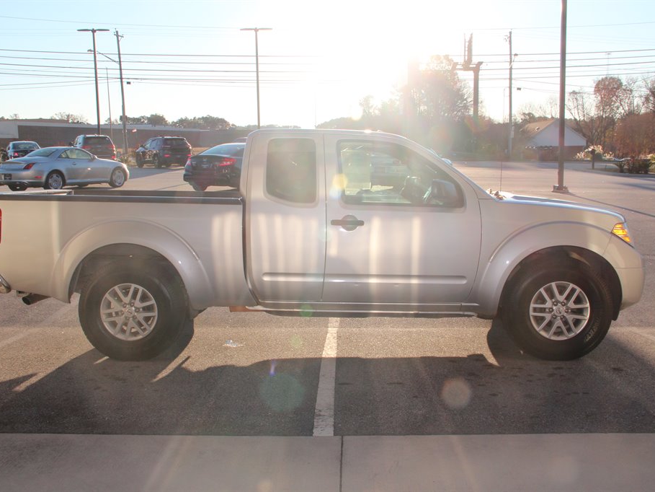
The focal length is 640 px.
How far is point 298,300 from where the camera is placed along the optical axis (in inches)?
215

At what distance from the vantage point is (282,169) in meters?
5.51

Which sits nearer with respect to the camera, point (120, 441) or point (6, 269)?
point (120, 441)

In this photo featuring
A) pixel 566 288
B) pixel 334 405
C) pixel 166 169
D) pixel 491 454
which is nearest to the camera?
pixel 491 454

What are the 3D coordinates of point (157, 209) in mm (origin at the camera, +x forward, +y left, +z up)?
(5350, 1423, 305)

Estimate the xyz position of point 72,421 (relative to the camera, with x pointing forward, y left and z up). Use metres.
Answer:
(4.33, 1.73, -1.19)

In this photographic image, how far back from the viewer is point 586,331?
5.43 metres

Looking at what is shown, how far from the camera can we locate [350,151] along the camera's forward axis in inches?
225

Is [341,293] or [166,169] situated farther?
[166,169]

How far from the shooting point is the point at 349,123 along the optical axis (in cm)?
4762

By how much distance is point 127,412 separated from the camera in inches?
177

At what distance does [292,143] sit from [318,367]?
193 centimetres

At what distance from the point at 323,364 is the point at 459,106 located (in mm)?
71225

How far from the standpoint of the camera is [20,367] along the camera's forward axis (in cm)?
536

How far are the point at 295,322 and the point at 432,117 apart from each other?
68417 millimetres

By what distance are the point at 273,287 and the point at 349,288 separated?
2.12ft

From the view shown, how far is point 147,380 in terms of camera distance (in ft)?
16.9

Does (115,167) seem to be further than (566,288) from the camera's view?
Yes

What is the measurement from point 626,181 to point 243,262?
31339 millimetres

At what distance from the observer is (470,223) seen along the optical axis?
539 cm

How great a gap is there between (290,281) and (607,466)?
273 cm

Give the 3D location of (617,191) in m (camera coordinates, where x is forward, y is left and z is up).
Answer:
(25.58, -11.49, 2.15)

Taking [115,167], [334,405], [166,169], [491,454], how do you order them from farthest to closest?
[166,169]
[115,167]
[334,405]
[491,454]
